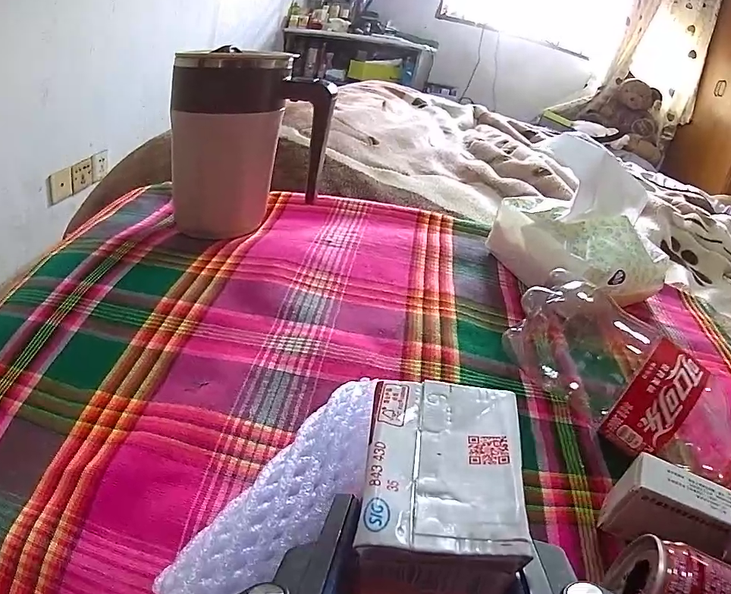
Q1. What's the depth of the red-and-silver drink carton at [441, 469] in this frame? (in cm)
A1. 8.9 centimeters

Q2. What's the depth of the surface at [456, 532] in this frame? (in cm)
A2. 7.7 centimeters

Q3. What's the depth of the small white box at [669, 499] in this frame? (in cm)
A3. 13.3 centimeters

Q4. What's the depth of the surface at [709, 283] in this frame? (in cm)
A4. 64.4 centimeters

Q5. What's the depth of the surface at [240, 442] in this frame? (in cm)
A5. 17.4 centimeters

Q6. What's the depth of the surface at [692, 51] in this frame? (in cm)
A6. 180.2 centimeters

